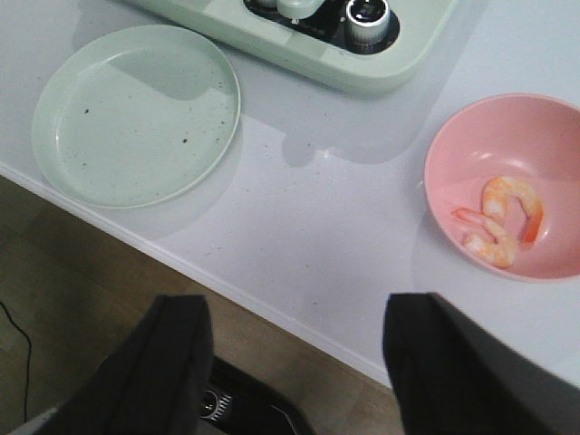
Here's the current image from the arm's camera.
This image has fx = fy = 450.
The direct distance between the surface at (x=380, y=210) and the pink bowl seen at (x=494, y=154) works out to 0.10 metres.
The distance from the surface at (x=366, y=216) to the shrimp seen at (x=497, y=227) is 0.10 metres.
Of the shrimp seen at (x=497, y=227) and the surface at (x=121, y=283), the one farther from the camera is the surface at (x=121, y=283).
